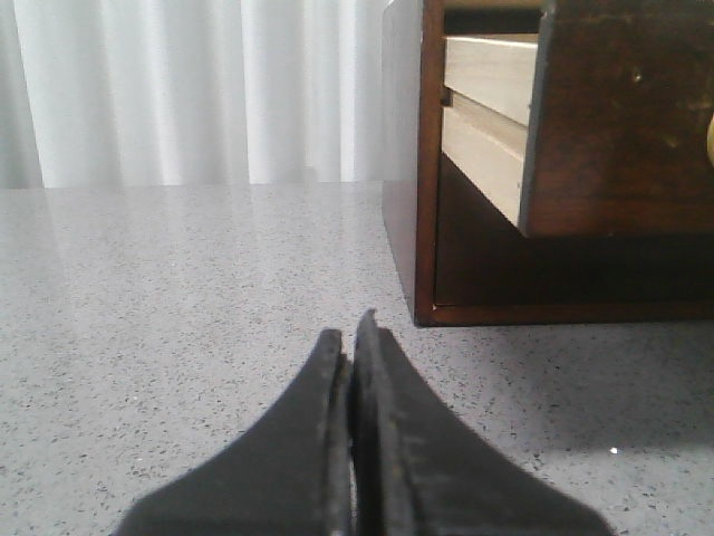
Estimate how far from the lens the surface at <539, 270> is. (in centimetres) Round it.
34 centimeters
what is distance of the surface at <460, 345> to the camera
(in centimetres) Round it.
33 centimeters
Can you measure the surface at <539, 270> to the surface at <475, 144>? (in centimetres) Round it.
13 centimeters
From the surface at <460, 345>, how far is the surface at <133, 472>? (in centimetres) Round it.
19 centimeters
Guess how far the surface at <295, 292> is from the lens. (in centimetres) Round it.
41 centimeters
